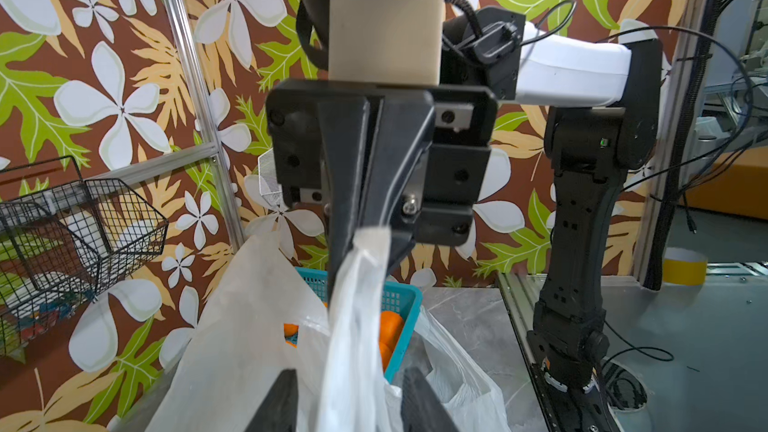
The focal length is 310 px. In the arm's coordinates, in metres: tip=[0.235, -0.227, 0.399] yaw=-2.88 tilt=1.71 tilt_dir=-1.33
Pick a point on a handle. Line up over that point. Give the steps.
Handle: pixel (352, 322)
Going straight down, the gripper lands at: (348, 386)
Offset right in the picture: about 0.005 m
Offset up in the picture: about -0.010 m (measured parallel to the ground, though from here the point appears above the landing spot)
Picture right, in the arm's axes = (cos(yaw), sin(yaw)) = (cos(-2.88), sin(-2.88)) = (-0.966, -0.259)
Picture up, in the arm's axes = (-sin(yaw), cos(yaw)) = (0.259, -0.966)
Move = offset right * picture right + offset up * picture up = 0.005 * (-0.966, -0.259) + (-0.010) * (0.259, -0.966) = (-0.007, 0.008) m
Target = tip + move = (0.235, -0.227) + (-0.007, 0.008) = (0.228, -0.219) m
Length of the move = sqrt((-0.007)^2 + 0.008^2) = 0.011 m
Already lined up (within 0.02 m)? 0.011 < 0.02, so yes
